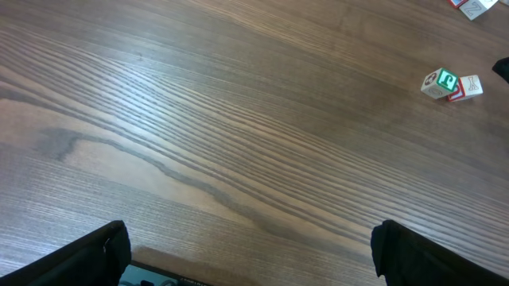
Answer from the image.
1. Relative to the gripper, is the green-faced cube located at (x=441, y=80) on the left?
No
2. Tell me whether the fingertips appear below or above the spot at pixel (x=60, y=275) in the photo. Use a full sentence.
In the photo, the fingertips are above the spot at pixel (x=60, y=275).
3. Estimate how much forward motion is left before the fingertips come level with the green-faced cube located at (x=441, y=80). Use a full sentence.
Along where the gripper points, the separation between its tips and the green-faced cube located at (x=441, y=80) is 30.5 cm.
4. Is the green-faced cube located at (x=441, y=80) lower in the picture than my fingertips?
No.
